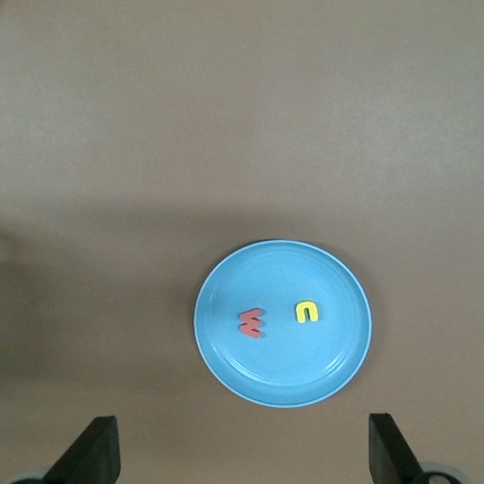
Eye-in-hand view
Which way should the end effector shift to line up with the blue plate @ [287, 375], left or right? Right
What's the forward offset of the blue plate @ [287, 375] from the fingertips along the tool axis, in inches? Approx. 13.0 inches
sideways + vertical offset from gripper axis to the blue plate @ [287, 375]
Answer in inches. 1.2 inches right, 4.3 inches down
